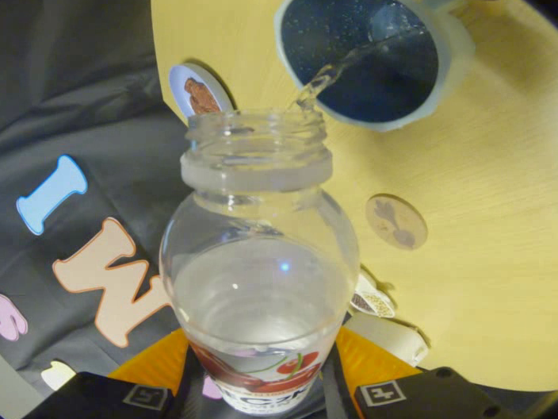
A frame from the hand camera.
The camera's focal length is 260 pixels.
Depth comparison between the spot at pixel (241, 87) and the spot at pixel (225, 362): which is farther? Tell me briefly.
The spot at pixel (241, 87) is the farther one.
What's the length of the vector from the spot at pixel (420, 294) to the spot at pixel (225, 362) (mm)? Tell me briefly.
391 millimetres or so.
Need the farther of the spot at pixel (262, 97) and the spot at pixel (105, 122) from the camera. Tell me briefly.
I'd go with the spot at pixel (105, 122).
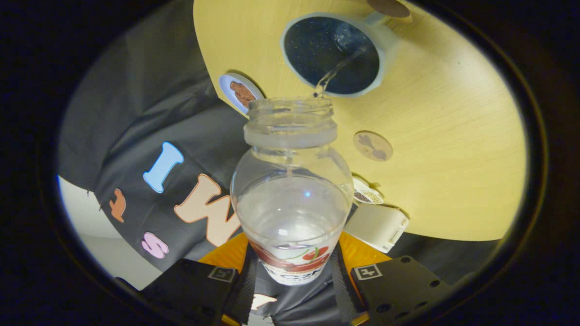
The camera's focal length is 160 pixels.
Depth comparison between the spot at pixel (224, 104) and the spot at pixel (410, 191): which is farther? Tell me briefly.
The spot at pixel (224, 104) is the farther one.
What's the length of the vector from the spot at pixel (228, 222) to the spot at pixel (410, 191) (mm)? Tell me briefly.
742 millimetres or so.
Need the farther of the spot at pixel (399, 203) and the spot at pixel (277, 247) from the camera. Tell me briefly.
I'd go with the spot at pixel (399, 203).
